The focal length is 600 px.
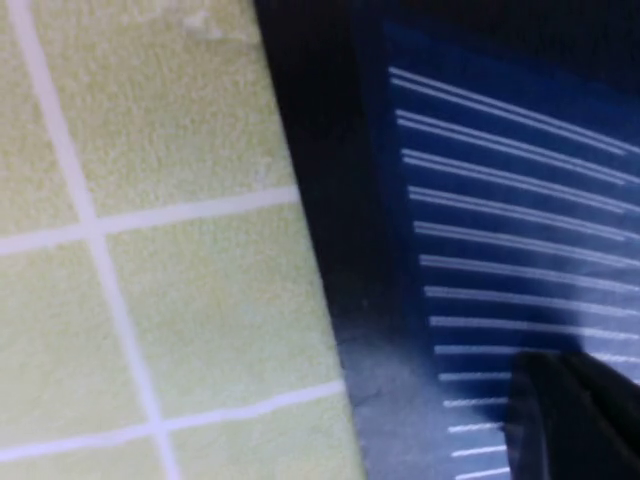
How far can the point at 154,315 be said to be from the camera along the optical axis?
11.4 cm

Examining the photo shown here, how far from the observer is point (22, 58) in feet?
0.31

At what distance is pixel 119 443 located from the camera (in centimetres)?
11.9

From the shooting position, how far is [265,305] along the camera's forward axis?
115 mm

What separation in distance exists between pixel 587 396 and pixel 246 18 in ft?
0.26

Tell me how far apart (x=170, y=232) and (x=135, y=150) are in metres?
0.02

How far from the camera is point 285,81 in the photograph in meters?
0.10

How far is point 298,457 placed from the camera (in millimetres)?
125

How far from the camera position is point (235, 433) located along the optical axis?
12.2 centimetres

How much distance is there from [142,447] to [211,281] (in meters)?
0.04

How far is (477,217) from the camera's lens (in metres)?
0.11

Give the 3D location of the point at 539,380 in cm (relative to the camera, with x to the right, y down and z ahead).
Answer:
(3.6, 2.1, 9.8)

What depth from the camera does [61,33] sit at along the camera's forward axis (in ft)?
0.31

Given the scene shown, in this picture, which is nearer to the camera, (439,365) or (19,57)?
(19,57)

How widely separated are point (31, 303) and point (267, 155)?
0.05 meters

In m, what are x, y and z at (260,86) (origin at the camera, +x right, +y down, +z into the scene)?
(-0.009, -0.027, 0.101)

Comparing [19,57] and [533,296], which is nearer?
[19,57]

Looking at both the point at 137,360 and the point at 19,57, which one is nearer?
the point at 19,57

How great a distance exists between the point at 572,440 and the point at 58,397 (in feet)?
0.29

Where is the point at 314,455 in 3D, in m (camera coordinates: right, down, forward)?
(0.000, 0.043, 0.125)
